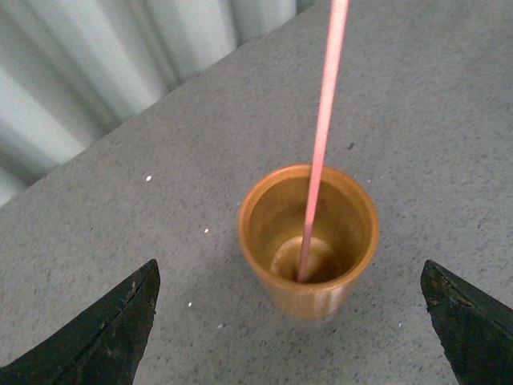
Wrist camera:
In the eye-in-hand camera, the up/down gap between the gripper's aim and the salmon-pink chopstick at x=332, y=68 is 0.044 metres up.
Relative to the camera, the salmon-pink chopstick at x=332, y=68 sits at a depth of 0.167 metres.
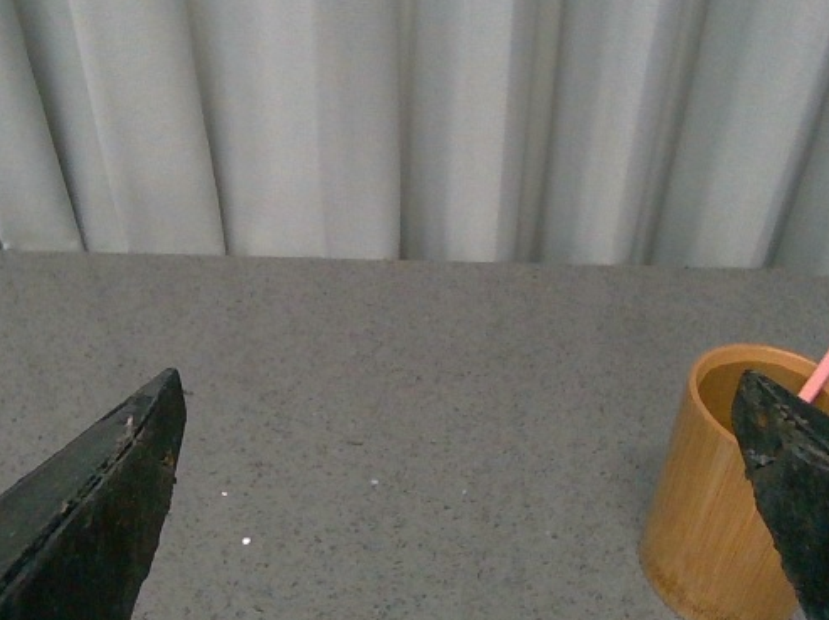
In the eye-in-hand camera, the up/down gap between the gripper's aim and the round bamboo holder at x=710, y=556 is 0.227 metres down.
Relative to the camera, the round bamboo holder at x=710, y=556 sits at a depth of 0.322 metres.
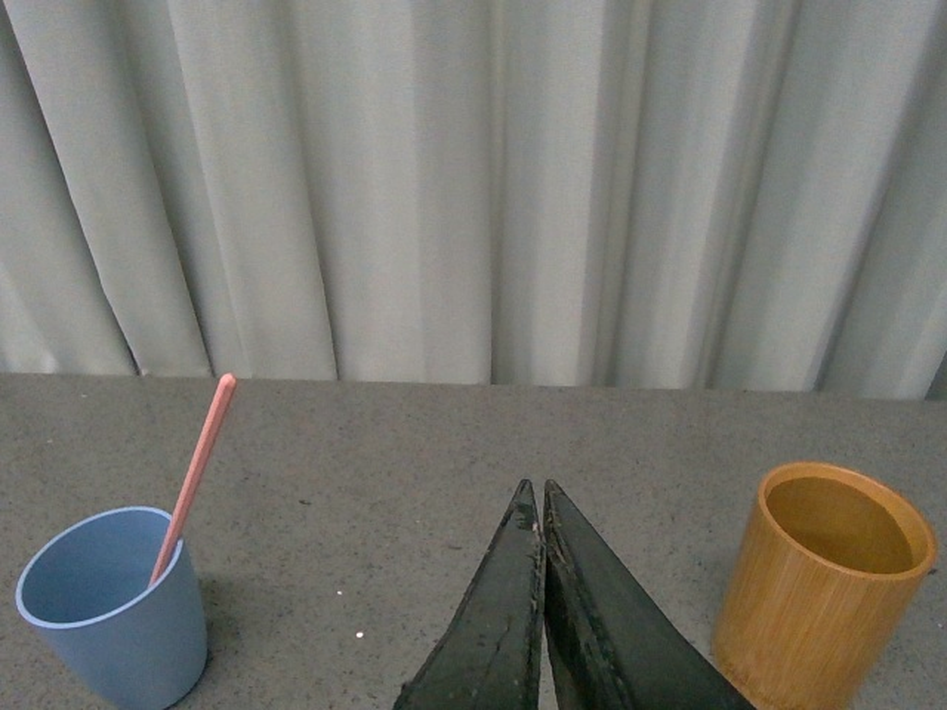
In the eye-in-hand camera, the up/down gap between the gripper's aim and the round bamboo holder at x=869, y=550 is 0.187 metres down.
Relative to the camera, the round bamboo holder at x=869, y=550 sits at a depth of 0.328 metres.
